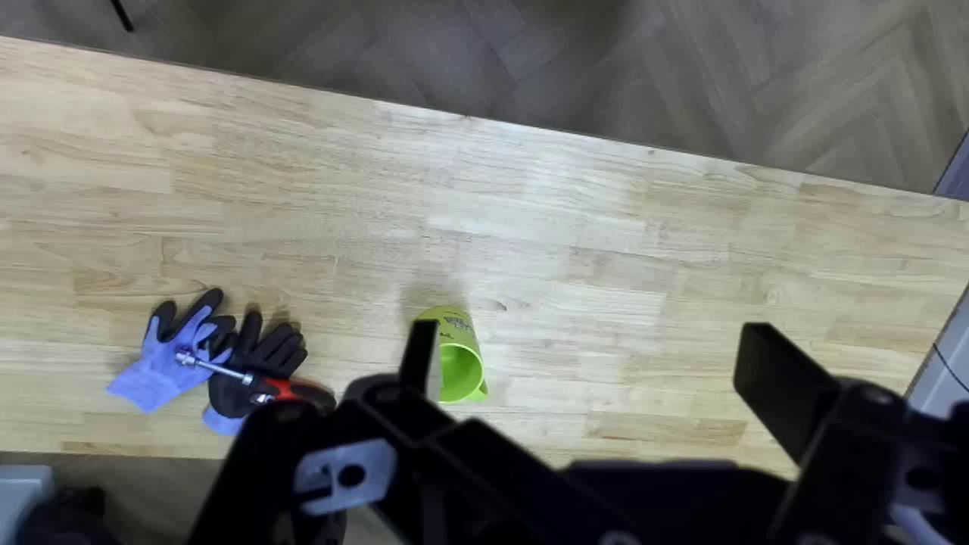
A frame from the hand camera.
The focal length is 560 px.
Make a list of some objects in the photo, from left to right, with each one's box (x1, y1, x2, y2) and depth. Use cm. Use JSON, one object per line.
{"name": "purple and black glove", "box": [107, 288, 235, 413], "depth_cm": 68.3}
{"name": "purple and black glove", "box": [202, 310, 307, 435], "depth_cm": 69.7}

